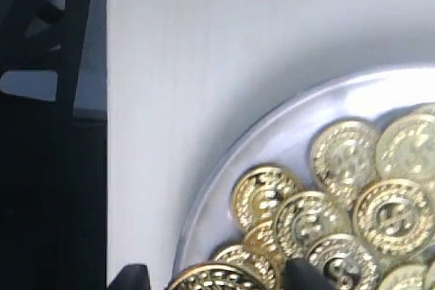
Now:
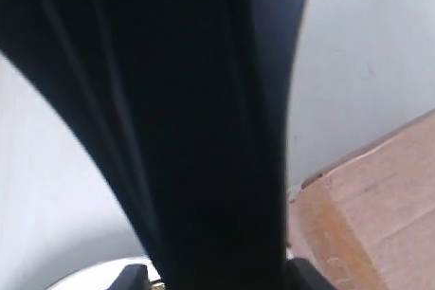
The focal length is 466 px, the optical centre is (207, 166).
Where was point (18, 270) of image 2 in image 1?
[229, 99]
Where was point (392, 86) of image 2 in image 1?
out of view
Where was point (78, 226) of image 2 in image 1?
[300, 40]
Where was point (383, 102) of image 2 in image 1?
out of view
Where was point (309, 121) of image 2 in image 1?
out of view
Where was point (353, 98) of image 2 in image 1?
out of view
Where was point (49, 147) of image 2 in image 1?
out of view
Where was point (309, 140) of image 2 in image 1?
out of view
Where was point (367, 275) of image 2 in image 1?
out of view
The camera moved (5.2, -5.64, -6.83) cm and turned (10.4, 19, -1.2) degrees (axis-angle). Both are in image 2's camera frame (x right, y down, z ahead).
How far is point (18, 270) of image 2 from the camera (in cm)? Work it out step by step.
Same point in image 1: (229, 99)
Lens distortion: small
With the camera's turn undone = (229, 99) rotated by (-10.4, -19, 1.2) degrees = (71, 183)
Disparity in y = 183 - 270 = -87 px
Pixels from centre = 183 - 166 = 17 px
Depth = (focal length * move down - pixels from centre * move ahead) / disparity = (466 * (-5.64) - 17 * (-6.83)) / (-87) = (-2628.24 - (-116.11)) / (-87) = -2512.13 / (-87) = 28.9 cm
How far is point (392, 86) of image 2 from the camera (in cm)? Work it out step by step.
Same point in image 1: out of view, so can't triangulate
Depth ≈ 34.6 cm
